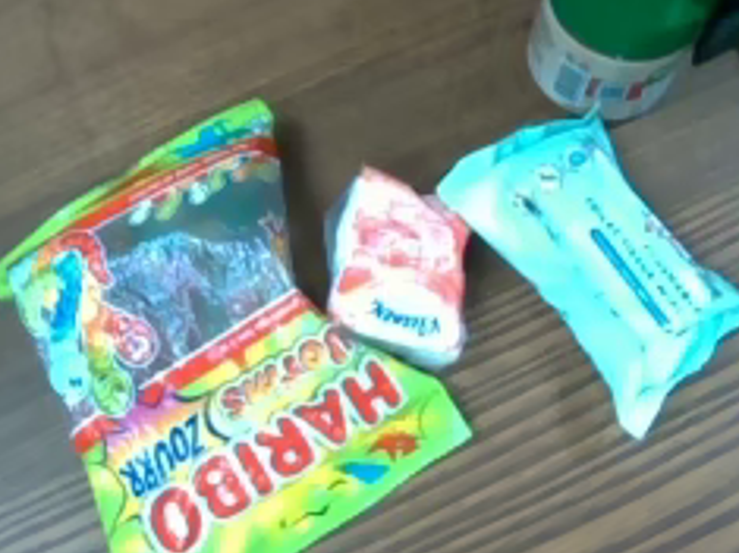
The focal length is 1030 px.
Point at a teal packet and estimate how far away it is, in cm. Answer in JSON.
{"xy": [539, 193], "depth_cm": 41.1}
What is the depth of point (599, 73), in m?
0.420
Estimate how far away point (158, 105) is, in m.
0.477
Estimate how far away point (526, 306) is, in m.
0.431
